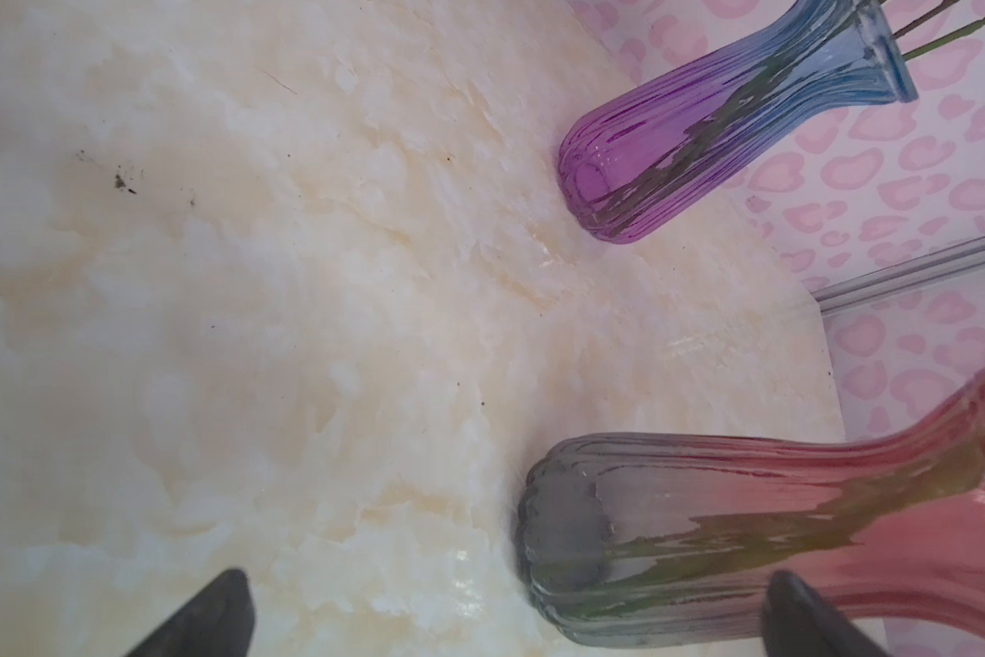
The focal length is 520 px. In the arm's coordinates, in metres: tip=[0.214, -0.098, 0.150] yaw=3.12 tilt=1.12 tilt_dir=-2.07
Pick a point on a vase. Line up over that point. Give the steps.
Vase: at (672, 139)
Going straight down, the gripper lands at: (221, 594)
Offset right in the picture ≈ 0.214 m
Offset up in the picture ≈ 0.268 m
Picture right, in the arm's axes = (cos(yaw), sin(yaw)) = (cos(3.12), sin(3.12)) = (-1.000, 0.022)
Picture up, in the arm's axes = (-sin(yaw), cos(yaw)) = (-0.022, -1.000)
Move = offset right × picture right + offset up × picture up = 0.214 × (-1.000, 0.022) + 0.268 × (-0.022, -1.000) = (-0.220, -0.263) m
New position = tip + move = (0.214, -0.098) + (-0.220, -0.263) = (-0.006, -0.361) m
Length of the move = √((-0.220)² + (-0.263)²) = 0.343 m
Already lined up (within 0.02 m)? 0.343 ≥ 0.02, so no
